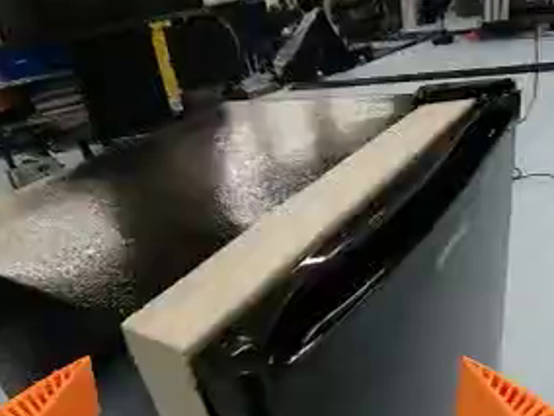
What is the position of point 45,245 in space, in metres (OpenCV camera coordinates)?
(-0.166, 0.028, 0.334)

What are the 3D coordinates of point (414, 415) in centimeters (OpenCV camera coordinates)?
(10.7, 16.0, 34.2)

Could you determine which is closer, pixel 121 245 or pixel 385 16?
pixel 121 245

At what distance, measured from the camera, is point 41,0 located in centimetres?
311.3

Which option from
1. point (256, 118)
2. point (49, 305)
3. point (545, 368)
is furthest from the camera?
point (545, 368)

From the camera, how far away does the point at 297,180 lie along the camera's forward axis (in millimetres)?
367

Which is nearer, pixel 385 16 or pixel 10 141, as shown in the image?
pixel 10 141

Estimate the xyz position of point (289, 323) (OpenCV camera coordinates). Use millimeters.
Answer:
(6, 55, 214)

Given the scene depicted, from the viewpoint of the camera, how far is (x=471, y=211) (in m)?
0.39

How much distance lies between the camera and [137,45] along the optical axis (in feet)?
12.57

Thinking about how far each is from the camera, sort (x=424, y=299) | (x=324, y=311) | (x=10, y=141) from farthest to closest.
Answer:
(x=10, y=141), (x=424, y=299), (x=324, y=311)

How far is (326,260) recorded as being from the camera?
254 mm

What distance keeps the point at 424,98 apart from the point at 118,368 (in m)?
0.41

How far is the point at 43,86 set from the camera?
175.95 inches

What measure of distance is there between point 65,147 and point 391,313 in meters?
4.89

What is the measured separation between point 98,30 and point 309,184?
3.31 meters

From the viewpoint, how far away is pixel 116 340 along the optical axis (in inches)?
9.33

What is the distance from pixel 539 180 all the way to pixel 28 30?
324.9 cm

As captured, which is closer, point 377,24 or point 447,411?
point 447,411

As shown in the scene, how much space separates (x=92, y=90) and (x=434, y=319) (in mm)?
4075

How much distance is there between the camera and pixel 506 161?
0.48 metres

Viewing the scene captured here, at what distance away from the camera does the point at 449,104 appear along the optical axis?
0.49 m
